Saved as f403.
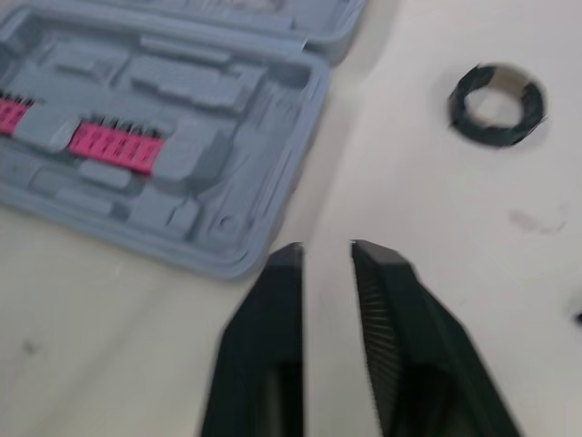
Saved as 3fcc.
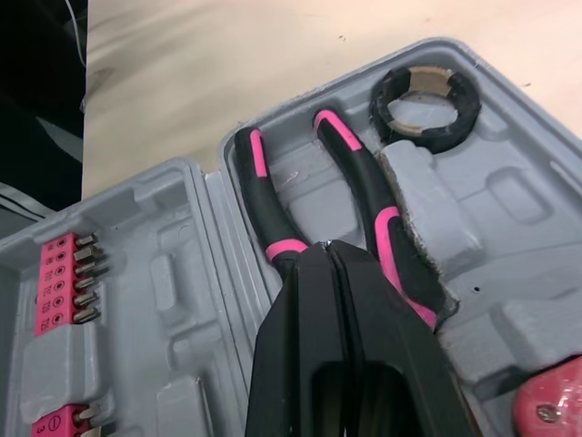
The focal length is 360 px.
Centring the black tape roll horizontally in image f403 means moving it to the left.
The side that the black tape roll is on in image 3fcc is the right.
